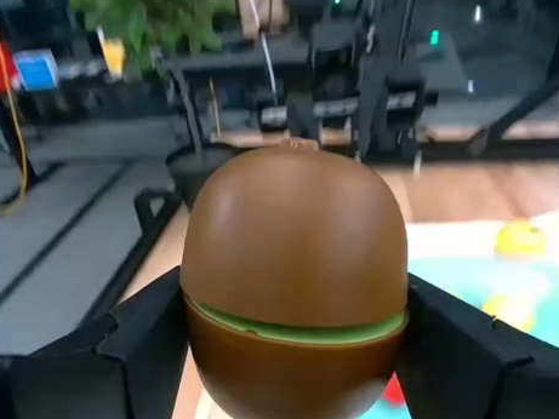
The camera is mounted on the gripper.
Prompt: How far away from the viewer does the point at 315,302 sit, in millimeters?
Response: 65 millimeters

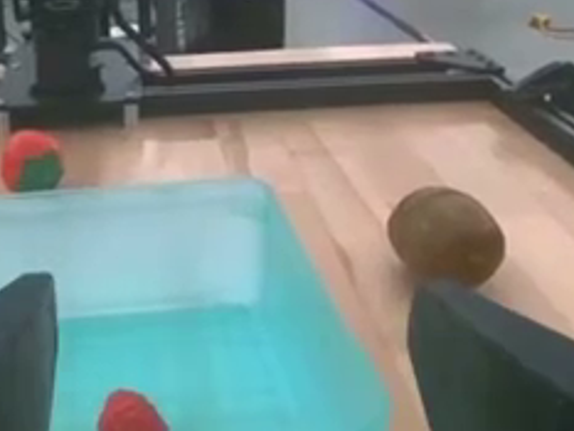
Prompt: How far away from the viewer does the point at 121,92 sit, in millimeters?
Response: 661 millimeters

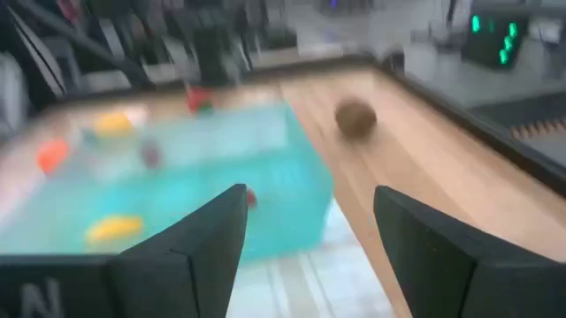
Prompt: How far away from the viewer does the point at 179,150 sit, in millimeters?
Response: 375 millimeters

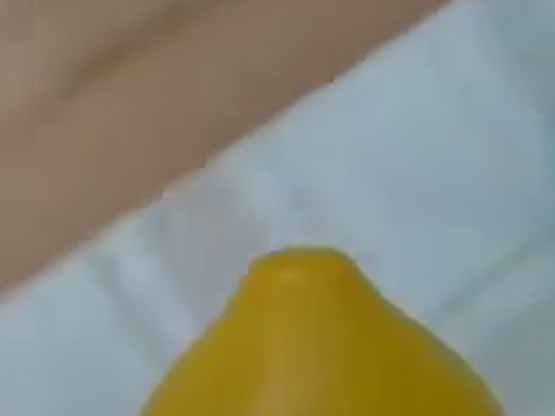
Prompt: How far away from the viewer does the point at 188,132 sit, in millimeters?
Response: 166 millimeters

